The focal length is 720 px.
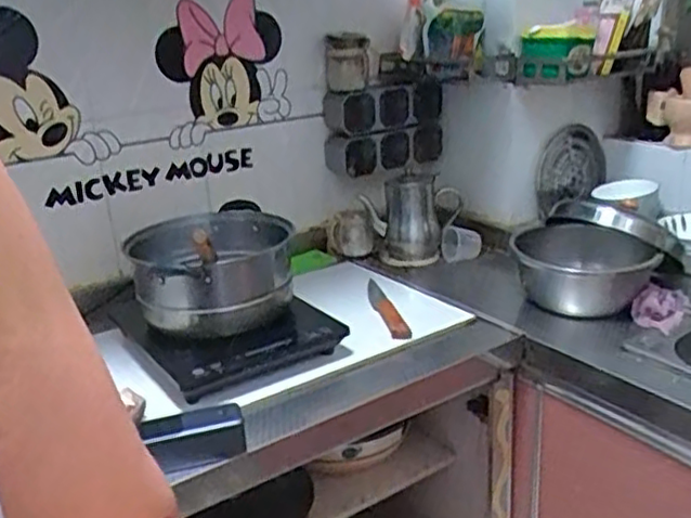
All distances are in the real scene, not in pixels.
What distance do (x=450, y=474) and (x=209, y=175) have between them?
0.768 m

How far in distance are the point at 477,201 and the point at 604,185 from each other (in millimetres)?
292

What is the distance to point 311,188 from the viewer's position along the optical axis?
62.29 inches

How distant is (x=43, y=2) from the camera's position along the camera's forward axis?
129.7cm

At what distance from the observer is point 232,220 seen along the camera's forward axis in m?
1.259

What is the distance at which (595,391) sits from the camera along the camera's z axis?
3.606 ft

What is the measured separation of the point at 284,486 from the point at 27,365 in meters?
0.983

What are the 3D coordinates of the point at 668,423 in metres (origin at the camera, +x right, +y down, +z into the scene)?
(0.454, 0.230, 1.006)

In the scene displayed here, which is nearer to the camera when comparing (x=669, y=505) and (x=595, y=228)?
(x=669, y=505)

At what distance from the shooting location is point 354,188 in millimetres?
1575

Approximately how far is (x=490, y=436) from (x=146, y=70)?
0.951 meters

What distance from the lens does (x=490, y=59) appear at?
1547mm

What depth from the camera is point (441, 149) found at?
1.666 meters

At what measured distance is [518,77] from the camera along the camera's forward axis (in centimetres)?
153.4

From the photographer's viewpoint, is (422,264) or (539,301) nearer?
(539,301)

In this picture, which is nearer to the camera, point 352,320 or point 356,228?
point 352,320

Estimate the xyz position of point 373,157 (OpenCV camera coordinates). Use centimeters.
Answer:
(6.3, -23.0, 162.5)

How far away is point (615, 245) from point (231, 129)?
2.590 ft

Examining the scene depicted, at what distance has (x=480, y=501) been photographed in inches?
54.53

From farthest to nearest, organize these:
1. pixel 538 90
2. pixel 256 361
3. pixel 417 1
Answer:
pixel 417 1
pixel 538 90
pixel 256 361

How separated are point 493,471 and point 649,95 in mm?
979

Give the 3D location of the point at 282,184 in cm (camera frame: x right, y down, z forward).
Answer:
(-13.7, -16.1, 155.2)

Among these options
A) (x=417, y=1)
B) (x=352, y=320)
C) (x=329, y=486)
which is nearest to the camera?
(x=352, y=320)
